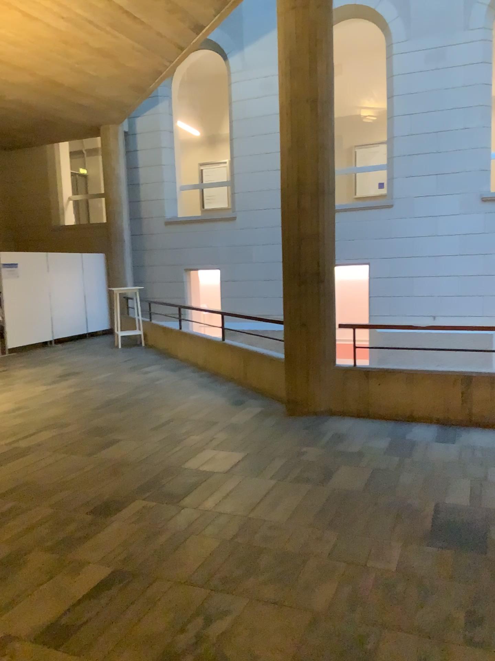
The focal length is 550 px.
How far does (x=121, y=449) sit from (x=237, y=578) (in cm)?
221

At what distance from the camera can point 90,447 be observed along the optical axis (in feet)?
15.5

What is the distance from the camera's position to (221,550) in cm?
298

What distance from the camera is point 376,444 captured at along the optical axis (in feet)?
15.2

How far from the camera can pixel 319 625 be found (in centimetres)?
236

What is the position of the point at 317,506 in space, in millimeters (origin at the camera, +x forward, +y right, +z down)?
(3479, 448, 1157)

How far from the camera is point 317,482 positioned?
3848mm

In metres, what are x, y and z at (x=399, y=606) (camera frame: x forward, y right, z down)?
(2.46, 0.69, 1.27)

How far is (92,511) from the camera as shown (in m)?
3.51

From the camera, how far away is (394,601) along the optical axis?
2.49 m

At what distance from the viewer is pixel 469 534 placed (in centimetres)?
306

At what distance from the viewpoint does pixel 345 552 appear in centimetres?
292

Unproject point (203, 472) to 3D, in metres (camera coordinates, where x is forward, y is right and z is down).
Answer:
(4.11, -0.32, 1.12)

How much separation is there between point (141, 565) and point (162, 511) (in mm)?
629
